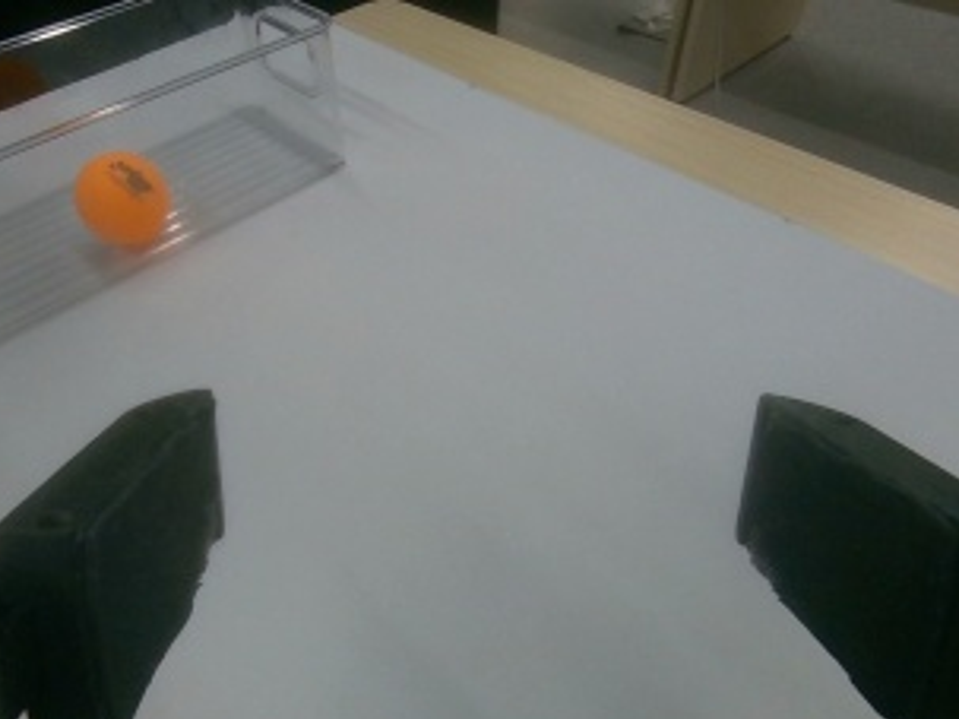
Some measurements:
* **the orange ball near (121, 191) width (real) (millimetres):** 39
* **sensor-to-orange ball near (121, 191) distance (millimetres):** 294
